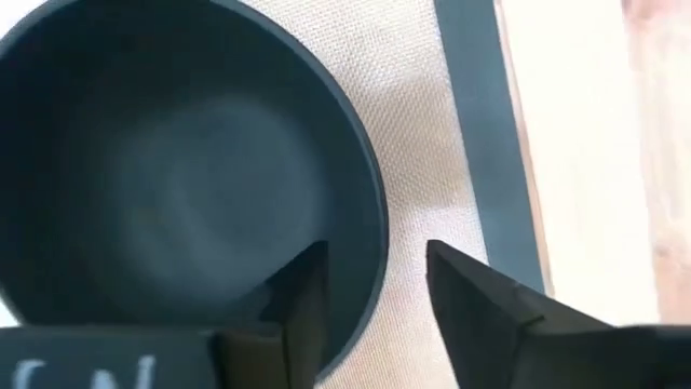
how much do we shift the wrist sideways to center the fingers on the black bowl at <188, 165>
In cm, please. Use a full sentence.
The off-center distance of the black bowl at <188, 165> from the gripper centerline is 8.4 cm left.

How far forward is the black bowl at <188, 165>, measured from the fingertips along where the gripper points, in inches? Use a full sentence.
Ignoring sideways offset, the black bowl at <188, 165> is ahead of the fingertips along the gripper's pointing direction by 2.3 in.

